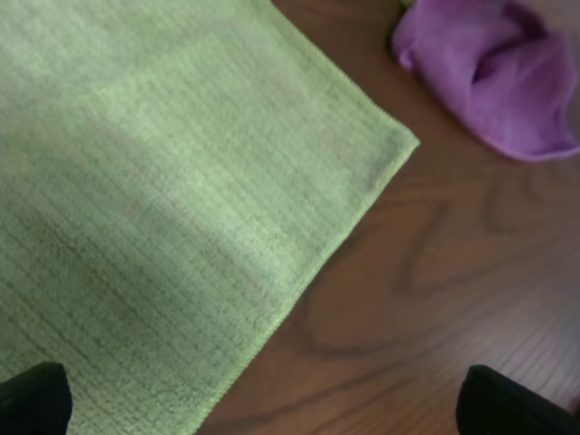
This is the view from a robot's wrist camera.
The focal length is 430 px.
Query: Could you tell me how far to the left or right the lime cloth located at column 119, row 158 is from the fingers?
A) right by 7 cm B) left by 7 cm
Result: B
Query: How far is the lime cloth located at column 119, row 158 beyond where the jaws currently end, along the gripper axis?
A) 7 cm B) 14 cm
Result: B
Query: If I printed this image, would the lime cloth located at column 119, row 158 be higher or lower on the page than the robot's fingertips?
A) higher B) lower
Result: A
